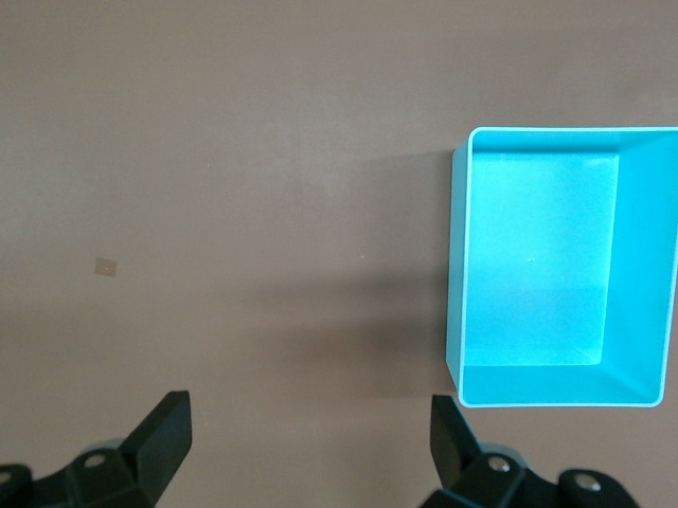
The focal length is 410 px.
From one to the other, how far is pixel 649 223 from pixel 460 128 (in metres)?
0.25

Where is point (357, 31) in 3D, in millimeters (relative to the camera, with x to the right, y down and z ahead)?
(20, -286, 519)

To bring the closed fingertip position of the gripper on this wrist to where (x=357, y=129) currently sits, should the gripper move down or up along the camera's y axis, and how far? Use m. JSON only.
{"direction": "up", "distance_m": 0.224}

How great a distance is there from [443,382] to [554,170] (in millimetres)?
325

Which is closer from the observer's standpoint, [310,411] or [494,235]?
[494,235]

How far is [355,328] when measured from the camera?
57.0cm

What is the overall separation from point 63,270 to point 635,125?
794 mm

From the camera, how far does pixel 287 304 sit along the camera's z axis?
1.857ft

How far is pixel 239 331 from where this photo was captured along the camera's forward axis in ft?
1.88

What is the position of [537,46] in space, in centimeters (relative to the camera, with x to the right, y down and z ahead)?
(25.1, -26.9, 52.0)

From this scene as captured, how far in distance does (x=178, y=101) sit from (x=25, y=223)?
27.0 cm

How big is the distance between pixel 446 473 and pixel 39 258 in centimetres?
62.8

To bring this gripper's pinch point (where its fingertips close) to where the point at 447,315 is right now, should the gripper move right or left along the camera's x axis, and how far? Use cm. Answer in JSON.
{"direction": "right", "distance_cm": 15.6}

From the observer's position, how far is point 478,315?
1.856 ft

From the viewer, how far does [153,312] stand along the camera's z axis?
0.57m

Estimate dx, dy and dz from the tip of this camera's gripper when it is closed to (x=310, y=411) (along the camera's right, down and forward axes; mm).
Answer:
(-33, 163, 422)

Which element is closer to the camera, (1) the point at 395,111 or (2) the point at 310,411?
(1) the point at 395,111

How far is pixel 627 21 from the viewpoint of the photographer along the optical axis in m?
0.52

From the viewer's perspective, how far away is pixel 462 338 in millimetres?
469

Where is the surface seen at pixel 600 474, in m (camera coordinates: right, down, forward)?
(0.062, 0.053, 0.097)

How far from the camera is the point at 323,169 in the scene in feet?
1.78

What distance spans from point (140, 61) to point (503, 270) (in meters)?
0.55

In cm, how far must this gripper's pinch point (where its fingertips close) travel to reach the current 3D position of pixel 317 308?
40.4

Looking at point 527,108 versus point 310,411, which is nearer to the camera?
point 527,108

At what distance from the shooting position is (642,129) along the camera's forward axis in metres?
0.43
